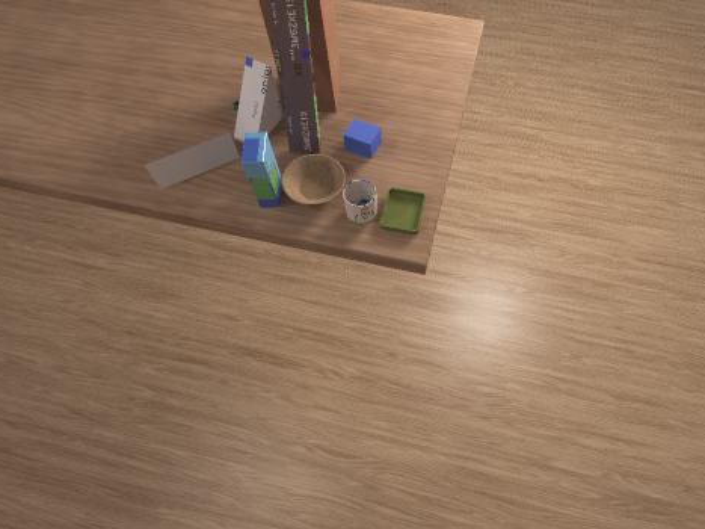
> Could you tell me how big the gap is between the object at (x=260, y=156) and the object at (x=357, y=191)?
Roughly 93 mm
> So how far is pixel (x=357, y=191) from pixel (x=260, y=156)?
Roughly 136 mm
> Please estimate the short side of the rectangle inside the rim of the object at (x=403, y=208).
Roughly 49 mm
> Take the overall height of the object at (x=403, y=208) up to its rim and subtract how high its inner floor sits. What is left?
Roughly 8 mm
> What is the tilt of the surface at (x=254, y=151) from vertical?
Roughly 90°
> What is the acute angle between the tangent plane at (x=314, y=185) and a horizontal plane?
Roughly 0°
